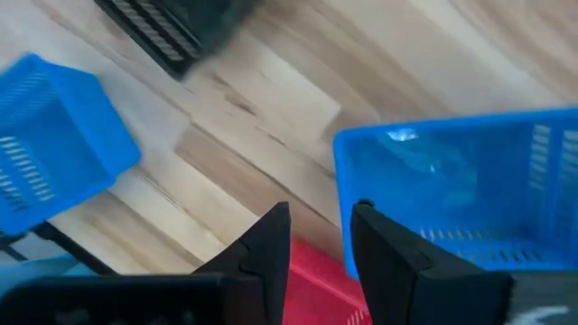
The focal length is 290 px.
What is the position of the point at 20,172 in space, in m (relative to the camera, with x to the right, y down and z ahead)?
(-0.284, 0.009, 0.301)

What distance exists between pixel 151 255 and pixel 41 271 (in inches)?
5.55

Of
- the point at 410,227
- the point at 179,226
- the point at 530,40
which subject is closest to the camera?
the point at 530,40

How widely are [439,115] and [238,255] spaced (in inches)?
8.57

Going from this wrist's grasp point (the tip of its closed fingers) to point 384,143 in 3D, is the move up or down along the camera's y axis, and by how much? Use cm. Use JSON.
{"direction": "up", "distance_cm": 3.6}

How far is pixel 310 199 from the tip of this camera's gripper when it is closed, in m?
0.166

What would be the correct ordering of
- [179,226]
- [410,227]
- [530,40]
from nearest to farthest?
1. [530,40]
2. [410,227]
3. [179,226]

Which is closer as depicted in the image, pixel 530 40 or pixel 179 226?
pixel 530 40

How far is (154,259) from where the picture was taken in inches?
13.03

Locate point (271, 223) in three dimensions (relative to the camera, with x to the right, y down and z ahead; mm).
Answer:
(-6, 17, 84)

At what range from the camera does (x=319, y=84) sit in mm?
240

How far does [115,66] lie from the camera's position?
26.6 centimetres

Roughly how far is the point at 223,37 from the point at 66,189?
0.811 feet

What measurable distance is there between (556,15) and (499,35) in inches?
1.34

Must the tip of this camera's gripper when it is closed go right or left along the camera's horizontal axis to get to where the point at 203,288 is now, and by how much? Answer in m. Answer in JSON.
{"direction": "left", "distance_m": 0.021}

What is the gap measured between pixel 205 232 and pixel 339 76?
0.205 m

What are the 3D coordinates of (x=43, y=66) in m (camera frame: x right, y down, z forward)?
(-0.187, -0.073, 0.216)

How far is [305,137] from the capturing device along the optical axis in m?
0.256

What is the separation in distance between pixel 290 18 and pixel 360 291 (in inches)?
9.23

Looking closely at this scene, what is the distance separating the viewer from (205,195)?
29.2 cm

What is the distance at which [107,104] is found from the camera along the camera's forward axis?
27.0 cm

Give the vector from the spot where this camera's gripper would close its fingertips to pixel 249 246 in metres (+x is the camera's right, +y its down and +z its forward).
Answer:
(-0.021, 0.001, -0.039)

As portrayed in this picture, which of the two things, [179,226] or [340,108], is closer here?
[340,108]

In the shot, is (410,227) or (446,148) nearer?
(446,148)

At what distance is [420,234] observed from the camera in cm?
25.4

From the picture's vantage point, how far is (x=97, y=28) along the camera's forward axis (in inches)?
10.15

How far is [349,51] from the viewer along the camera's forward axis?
22.8 centimetres
